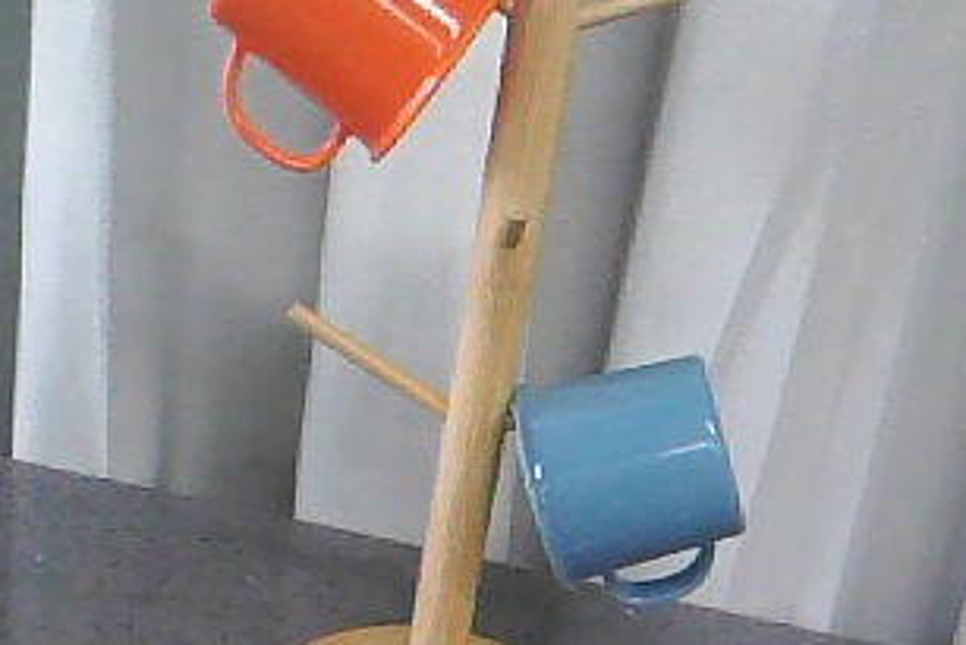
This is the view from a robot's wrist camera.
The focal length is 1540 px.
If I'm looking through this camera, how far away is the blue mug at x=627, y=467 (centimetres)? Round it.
approximately 51 cm

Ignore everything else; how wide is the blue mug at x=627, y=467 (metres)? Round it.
approximately 0.07 m

